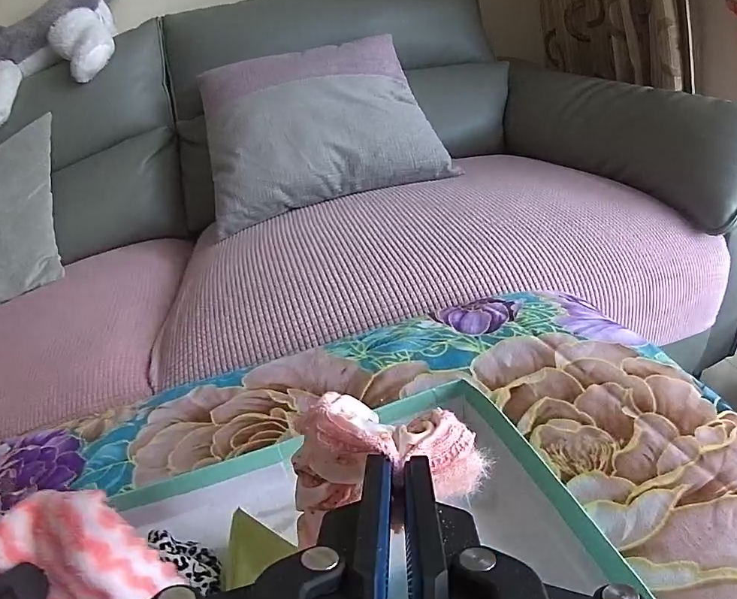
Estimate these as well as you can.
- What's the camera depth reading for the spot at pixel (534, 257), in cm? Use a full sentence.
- The range from the camera to the spot at pixel (534, 257) is 49.3 cm.
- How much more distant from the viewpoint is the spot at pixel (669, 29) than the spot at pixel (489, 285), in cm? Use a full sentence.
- The distance from the camera to the spot at pixel (669, 29) exceeds that to the spot at pixel (489, 285) by 25.1 cm.
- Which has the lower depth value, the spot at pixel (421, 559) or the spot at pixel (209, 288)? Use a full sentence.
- The spot at pixel (421, 559) and the spot at pixel (209, 288) differ in depth, and the closer of them is the spot at pixel (421, 559).
